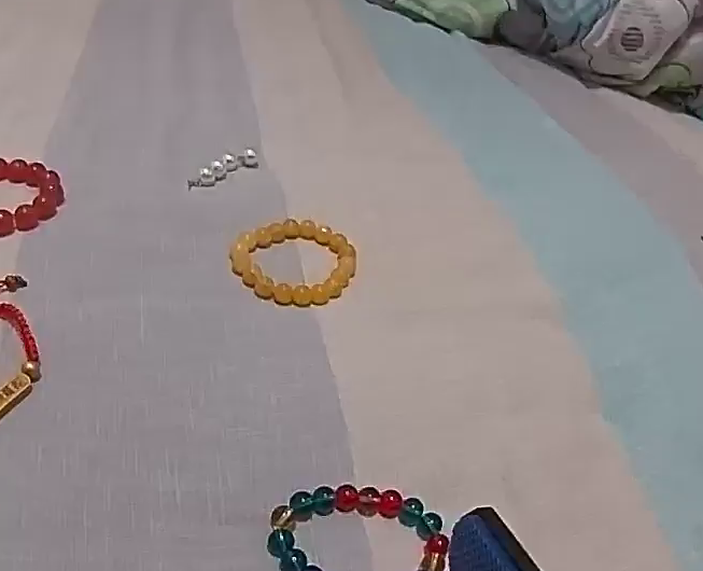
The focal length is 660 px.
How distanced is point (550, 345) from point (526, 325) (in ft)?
0.06

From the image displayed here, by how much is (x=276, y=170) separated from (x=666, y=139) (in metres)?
0.48

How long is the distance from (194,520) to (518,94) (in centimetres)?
56.2

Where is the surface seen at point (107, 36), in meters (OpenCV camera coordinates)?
(-0.222, -0.244, 0.574)

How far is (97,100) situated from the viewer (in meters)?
0.46

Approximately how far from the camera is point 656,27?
0.69 meters

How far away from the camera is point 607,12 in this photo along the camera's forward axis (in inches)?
27.05

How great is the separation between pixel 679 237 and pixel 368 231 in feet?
0.89

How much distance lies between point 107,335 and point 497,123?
1.356 feet

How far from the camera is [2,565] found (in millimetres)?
195

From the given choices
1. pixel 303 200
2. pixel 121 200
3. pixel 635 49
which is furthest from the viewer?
pixel 635 49

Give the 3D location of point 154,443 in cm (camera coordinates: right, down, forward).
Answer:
(-7.8, 6.4, 25.3)

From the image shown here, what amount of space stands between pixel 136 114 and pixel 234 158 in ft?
0.31

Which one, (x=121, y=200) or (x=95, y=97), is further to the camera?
(x=95, y=97)

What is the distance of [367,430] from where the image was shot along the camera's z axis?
0.29m

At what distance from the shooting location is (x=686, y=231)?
49.7 centimetres

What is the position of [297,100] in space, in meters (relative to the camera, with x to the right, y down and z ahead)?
(-0.039, -0.149, 0.524)

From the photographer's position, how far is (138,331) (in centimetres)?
29.6

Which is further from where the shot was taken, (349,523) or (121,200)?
(121,200)

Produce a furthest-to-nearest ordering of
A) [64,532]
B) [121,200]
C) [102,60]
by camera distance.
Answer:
1. [102,60]
2. [121,200]
3. [64,532]

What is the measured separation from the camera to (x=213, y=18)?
2.160ft

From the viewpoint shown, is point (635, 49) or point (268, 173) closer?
point (268, 173)

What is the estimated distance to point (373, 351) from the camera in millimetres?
322
